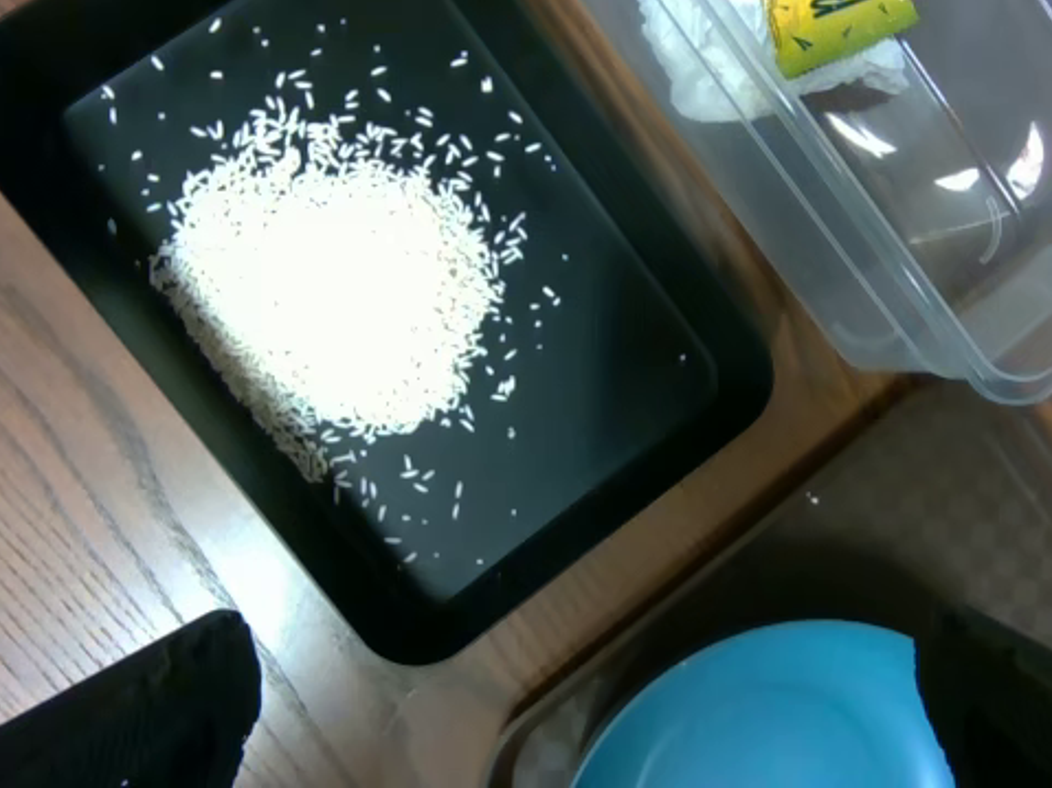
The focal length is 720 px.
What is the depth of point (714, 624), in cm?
31.2
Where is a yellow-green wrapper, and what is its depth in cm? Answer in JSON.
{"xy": [824, 29], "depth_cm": 27.8}
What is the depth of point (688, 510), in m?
0.312
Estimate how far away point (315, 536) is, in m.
0.283
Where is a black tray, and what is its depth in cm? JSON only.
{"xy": [648, 378], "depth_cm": 30.9}
